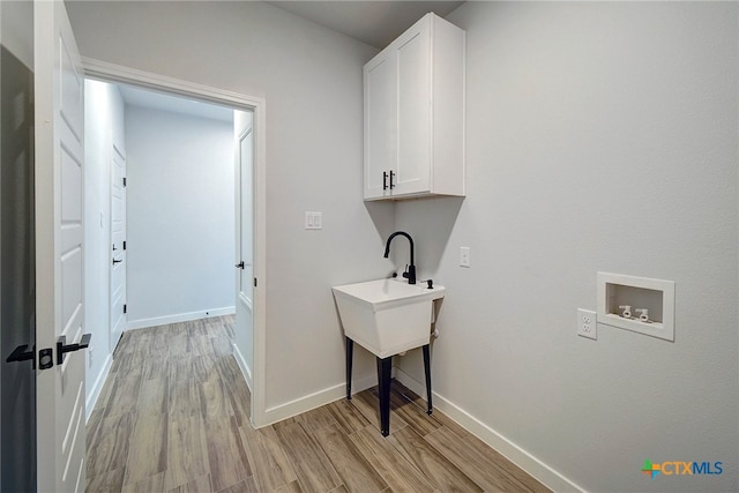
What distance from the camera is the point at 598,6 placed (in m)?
1.27

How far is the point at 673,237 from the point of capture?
1084mm

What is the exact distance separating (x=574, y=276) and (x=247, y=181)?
2403 millimetres

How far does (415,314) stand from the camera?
191cm

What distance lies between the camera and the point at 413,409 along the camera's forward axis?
2.10 m

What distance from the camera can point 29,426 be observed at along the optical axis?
3.60ft

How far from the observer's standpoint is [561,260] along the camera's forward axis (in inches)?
56.1

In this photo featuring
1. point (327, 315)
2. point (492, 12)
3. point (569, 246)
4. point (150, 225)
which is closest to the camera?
point (569, 246)

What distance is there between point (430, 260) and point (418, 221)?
0.30m

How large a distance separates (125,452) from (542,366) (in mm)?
2286

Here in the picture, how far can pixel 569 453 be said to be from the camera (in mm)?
1402

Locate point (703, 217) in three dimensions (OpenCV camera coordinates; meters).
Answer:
(1.12, -0.10, 1.02)

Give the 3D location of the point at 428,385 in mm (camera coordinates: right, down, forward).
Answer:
(400, 932, 2051)

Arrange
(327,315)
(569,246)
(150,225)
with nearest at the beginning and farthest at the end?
(569,246), (327,315), (150,225)

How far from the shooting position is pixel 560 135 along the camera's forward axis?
1.41 m

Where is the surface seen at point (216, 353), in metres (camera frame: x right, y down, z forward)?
(-1.52, 1.07, 3.02)

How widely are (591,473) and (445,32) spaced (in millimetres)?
2318

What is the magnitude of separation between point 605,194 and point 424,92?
1.05m

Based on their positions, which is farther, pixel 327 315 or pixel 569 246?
pixel 327 315

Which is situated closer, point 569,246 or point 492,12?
point 569,246

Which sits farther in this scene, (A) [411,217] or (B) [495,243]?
(A) [411,217]

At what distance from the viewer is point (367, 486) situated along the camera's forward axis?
4.89 feet

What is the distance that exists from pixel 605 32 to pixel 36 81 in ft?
6.38
